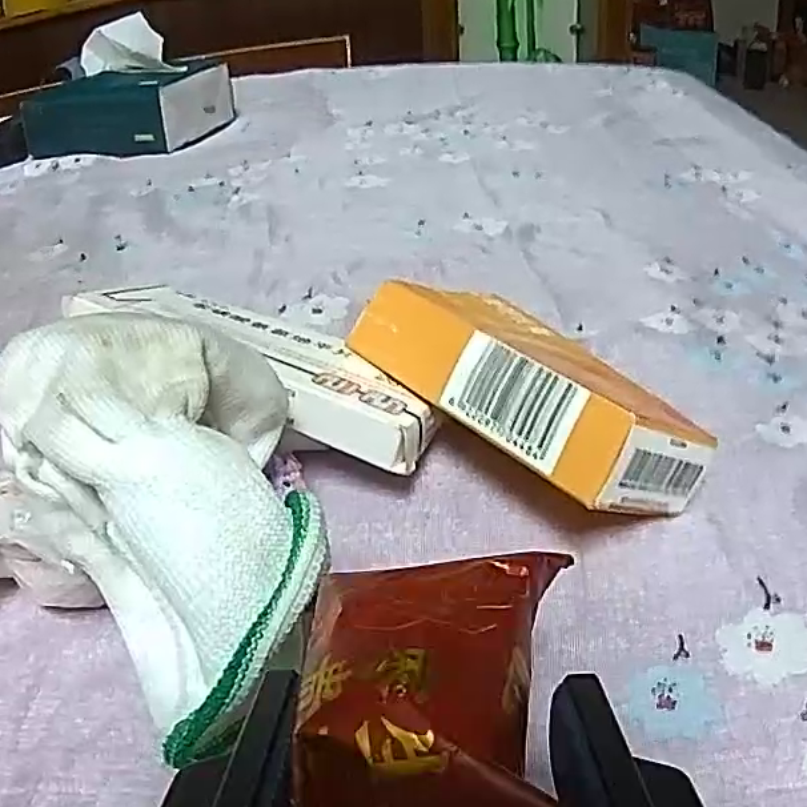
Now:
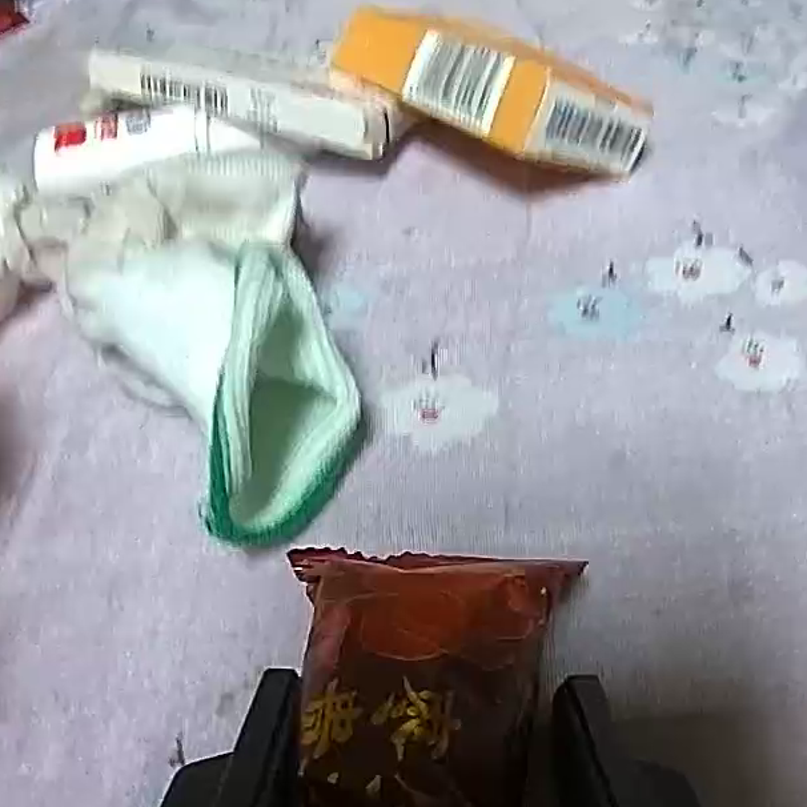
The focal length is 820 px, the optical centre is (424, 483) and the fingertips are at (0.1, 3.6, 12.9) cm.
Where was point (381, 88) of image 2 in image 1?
[414, 392]
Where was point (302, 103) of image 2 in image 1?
[325, 403]
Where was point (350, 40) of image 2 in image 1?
[373, 319]
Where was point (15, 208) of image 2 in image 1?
out of view
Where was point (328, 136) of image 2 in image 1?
[355, 449]
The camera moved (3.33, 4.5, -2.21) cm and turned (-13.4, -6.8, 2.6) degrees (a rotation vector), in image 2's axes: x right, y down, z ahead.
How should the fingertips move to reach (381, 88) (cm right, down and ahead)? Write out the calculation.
Same point in image 1: (414, 392)
Lens distortion: significant, but it mostly cancels in the depth
Corrected for the turn = (414, 392) rotated by (13.4, 6.8, -2.6) degrees = (505, 186)
Disparity in x = 505 - 381 = 124 px
Pixels from centre = 505 - 424 = 81 px
Depth = (focal length × move right - pixels from centre × move ahead) / disparity = (820 × 3.33 - 81 × (-2.21)) / 124 = (2730.6 - (-179.01)) / 124 = 2909.61 / 124 = 23.5 cm
Right of the camera ≈ -1.3 cm
Down from the camera ≈ -12.4 cm
Offset = (right, down, depth) - fingertips = (-1.3, -12.4, 23.5) - (0.1, 3.6, 12.9) = (-1.4, -16.0, 10.6) cm
Would closing now pinch that exact spot? no
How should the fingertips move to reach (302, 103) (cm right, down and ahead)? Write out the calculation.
Same point in image 1: (325, 403)
Lens distortion: too large to triangulate
Depth by eye ≈ 22.2 cm
Right of the camera ≈ -3.6 cm
Down from the camera ≈ -11.3 cm
Offset = (right, down, depth) - fingertips = (-3.6, -11.3, 22.2) - (0.1, 3.6, 12.9) = (-3.7, -14.9, 9.3) cm
Would closing now pinch that exact spot? no
